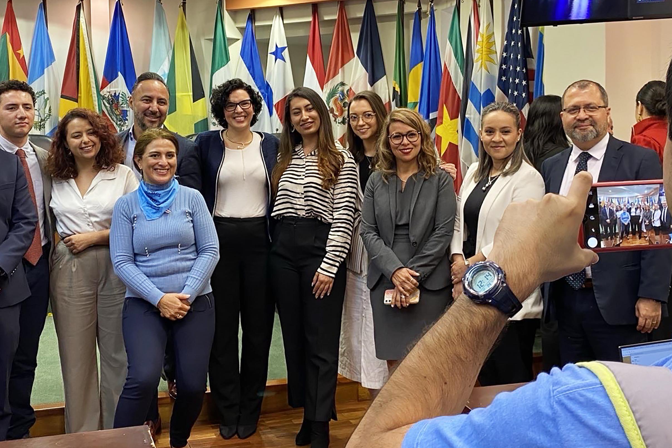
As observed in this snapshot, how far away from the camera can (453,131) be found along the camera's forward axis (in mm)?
5701

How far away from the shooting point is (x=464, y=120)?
18.1 ft

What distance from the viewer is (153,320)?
2966 millimetres

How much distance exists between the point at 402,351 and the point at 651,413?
275cm

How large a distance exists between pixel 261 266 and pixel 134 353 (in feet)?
2.55

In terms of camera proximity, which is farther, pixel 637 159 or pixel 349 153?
pixel 349 153

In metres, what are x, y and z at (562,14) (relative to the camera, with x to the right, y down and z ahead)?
(0.88, -0.82, 2.83)

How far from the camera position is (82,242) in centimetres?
308

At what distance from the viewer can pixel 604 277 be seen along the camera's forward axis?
285 centimetres

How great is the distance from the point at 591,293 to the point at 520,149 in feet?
2.38

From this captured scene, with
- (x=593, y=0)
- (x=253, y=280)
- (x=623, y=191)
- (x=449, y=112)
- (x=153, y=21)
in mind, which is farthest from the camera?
(x=153, y=21)

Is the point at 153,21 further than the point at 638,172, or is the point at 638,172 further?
the point at 153,21

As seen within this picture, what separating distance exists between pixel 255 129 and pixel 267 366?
11.7ft

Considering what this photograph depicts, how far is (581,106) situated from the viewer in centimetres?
301

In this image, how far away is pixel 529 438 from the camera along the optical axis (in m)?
0.55

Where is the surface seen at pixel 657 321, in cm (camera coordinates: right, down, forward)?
(123, 38, 283)

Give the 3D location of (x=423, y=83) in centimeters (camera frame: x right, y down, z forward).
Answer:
(72, -116, 598)

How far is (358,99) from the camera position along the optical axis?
354 cm

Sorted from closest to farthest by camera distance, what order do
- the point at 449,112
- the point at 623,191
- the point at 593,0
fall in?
1. the point at 623,191
2. the point at 593,0
3. the point at 449,112

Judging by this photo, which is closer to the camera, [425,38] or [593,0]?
[593,0]

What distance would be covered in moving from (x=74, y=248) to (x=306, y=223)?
104cm

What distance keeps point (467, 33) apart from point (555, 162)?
2.73 metres

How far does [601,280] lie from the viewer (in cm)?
286
